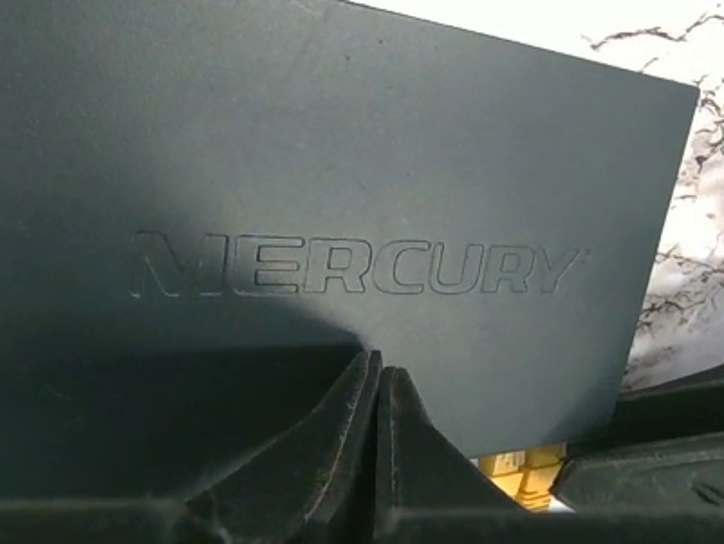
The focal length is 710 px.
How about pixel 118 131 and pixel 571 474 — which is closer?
pixel 118 131

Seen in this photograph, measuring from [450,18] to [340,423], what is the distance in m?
0.103

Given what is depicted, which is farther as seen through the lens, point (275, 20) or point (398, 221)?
point (398, 221)

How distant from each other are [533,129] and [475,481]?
91mm

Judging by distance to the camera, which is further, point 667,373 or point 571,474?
point 667,373

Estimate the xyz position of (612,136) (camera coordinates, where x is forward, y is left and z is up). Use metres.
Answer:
(0.162, -0.059, 0.032)

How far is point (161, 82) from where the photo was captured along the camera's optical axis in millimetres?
113

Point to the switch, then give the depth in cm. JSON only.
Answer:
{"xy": [297, 159], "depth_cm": 12.8}

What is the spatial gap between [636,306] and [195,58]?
131 millimetres

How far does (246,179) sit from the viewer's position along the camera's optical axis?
125mm

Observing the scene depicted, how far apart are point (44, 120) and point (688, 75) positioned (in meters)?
0.179

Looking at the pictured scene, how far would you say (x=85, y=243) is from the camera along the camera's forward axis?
116mm

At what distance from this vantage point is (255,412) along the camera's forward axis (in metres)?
0.142

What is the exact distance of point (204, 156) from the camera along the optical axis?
0.120m

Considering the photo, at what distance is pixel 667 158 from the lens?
174 mm

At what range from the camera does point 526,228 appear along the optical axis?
0.158m

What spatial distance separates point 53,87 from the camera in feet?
0.352

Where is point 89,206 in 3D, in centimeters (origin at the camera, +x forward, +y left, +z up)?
(11.5, 4.3, 1.0)
